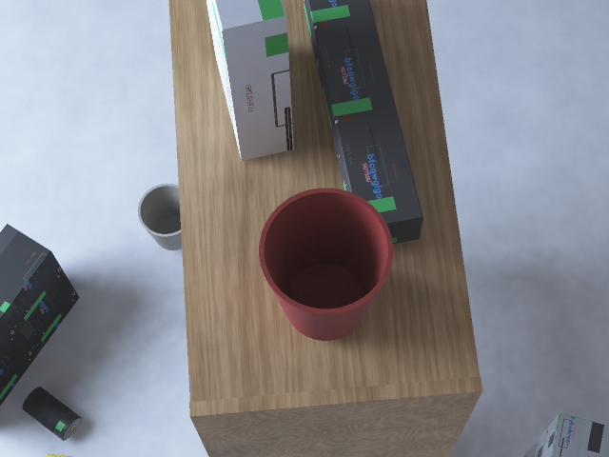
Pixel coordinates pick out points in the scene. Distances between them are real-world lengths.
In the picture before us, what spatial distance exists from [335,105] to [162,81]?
31.61 inches

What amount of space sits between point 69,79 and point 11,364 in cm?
39.7

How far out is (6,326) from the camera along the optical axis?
4.312 ft

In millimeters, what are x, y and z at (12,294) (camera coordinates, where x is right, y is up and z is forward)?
(-311, -70, 1300)

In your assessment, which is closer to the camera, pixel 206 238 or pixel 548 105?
pixel 206 238

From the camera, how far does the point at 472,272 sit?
4.836 ft

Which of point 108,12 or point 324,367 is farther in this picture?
point 108,12

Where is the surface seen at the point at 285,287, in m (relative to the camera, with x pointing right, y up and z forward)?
(-0.012, -0.038, 0.784)

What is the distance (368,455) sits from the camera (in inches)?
37.33

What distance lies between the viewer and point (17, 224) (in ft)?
4.940

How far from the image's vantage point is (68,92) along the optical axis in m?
1.571

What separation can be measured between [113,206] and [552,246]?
1.776 ft

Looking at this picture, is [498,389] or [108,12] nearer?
[498,389]

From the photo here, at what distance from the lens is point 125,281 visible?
1477 millimetres

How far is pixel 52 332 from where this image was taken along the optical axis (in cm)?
145.1

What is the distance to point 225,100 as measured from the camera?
85.2 cm

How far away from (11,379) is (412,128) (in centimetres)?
74.5
